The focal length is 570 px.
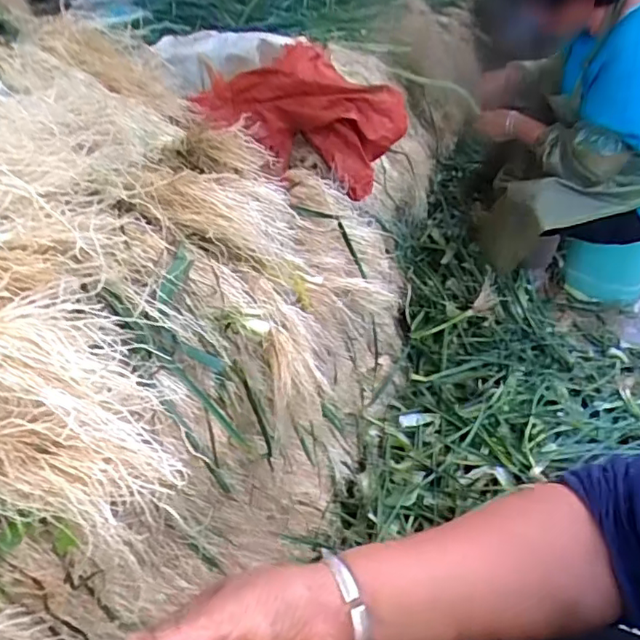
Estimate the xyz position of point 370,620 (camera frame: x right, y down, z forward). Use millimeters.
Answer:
(30, 176, 334)

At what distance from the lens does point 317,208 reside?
31.90 inches

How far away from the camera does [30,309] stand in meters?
0.374

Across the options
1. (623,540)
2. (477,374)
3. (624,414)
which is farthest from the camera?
(477,374)

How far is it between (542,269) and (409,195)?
0.441m

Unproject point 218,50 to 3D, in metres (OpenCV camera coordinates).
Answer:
(-0.168, -0.446, 0.939)

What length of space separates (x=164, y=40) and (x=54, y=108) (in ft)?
2.249

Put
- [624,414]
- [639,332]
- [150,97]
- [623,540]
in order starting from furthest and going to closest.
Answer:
1. [639,332]
2. [624,414]
3. [150,97]
4. [623,540]

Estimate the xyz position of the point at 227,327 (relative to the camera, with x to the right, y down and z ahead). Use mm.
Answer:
(-93, 8, 570)

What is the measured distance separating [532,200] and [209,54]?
2.591ft

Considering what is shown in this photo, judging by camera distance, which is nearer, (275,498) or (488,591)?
(488,591)

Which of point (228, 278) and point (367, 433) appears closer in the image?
point (228, 278)

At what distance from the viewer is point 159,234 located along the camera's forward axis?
0.543m

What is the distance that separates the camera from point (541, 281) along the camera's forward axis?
1.669m

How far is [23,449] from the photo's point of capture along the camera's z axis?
1.201 ft

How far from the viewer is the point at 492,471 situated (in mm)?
1112

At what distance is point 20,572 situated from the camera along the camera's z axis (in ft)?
1.236

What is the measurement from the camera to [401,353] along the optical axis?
1.436 m

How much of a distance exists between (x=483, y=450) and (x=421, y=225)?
0.815 meters

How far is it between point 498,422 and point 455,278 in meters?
0.501

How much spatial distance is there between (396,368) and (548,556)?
3.393 ft

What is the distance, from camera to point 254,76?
851mm

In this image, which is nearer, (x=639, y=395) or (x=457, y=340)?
(x=639, y=395)
